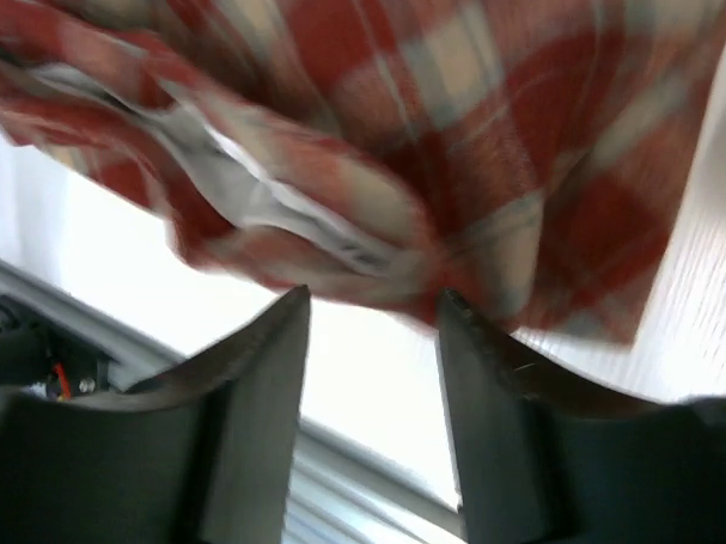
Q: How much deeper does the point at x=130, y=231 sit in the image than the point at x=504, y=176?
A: Something like 200 millimetres.
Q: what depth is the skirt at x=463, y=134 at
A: It's about 220 millimetres away.
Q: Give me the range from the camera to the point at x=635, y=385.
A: About 234 millimetres from the camera.
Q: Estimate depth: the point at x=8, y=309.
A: 499 millimetres from the camera.
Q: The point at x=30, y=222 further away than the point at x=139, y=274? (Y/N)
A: Y
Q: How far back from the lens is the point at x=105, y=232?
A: Its depth is about 428 millimetres.
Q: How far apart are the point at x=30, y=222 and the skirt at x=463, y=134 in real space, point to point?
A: About 479 millimetres, straight-line.
